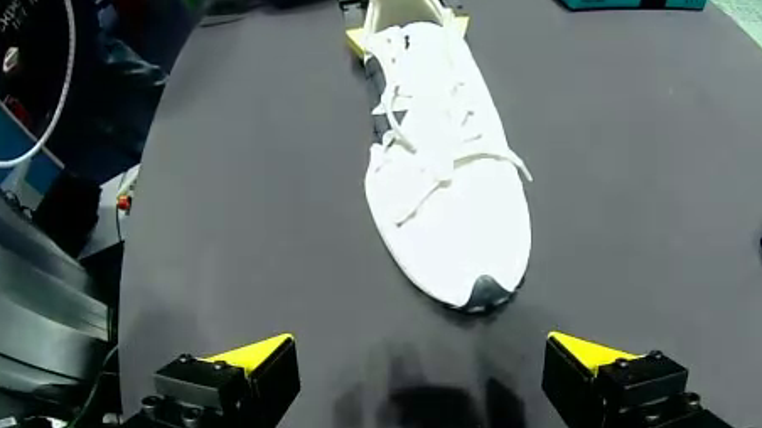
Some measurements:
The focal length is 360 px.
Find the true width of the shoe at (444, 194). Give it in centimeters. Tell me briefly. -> The width across the shoe at (444, 194) works out to 9.8 centimeters.
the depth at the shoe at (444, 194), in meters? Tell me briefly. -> Relative to the camera, the shoe at (444, 194) sits at a depth of 0.212 meters.
